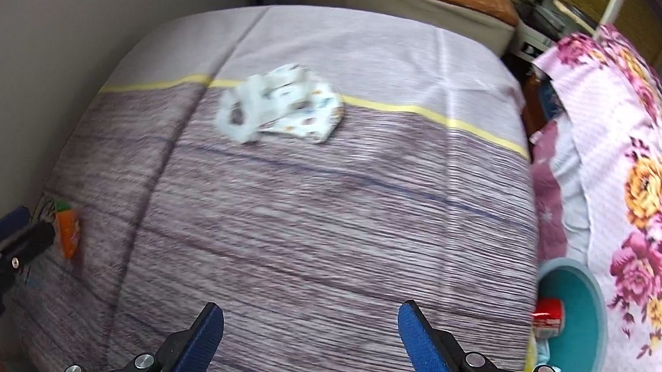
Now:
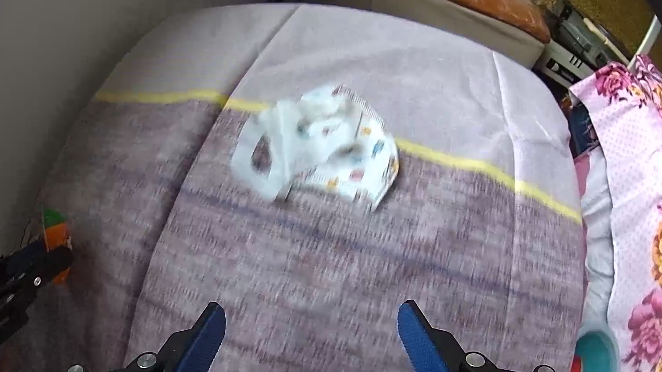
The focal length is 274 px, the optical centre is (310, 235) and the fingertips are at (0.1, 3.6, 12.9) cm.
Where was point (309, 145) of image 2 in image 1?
[272, 104]
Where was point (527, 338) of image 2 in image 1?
[475, 245]
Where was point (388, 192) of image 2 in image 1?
[334, 132]
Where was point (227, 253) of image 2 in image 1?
[209, 185]
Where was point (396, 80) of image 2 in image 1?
[344, 56]
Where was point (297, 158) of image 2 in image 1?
[263, 114]
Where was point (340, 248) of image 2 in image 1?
[296, 173]
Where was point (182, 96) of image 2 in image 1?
[176, 82]
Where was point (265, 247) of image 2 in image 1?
[239, 176]
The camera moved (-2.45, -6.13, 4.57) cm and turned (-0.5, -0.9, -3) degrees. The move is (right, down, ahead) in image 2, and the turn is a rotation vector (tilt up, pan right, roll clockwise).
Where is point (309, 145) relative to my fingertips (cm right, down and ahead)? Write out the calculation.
Same point in image 1: (272, 104)
Lens distortion: too large to triangulate
Depth by eye ≈ 18.4 cm
Right of the camera ≈ -0.1 cm
Down from the camera ≈ -6.3 cm
From the fingertips = (right, down, depth) - fingertips = (-0.1, -6.3, 18.4) - (0.1, 3.6, 12.9) = (-0.2, -9.9, 5.5) cm
Between the fingers? no
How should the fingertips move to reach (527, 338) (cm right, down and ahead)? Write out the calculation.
Same point in image 1: (475, 245)
Lens distortion: too large to triangulate
Depth by eye ≈ 14.2 cm
Right of the camera ≈ 15.8 cm
Down from the camera ≈ 7.5 cm
From the fingertips = (right, down, depth) - fingertips = (15.8, 7.5, 14.2) - (0.1, 3.6, 12.9) = (15.7, 3.9, 1.3) cm
Between the fingers? no
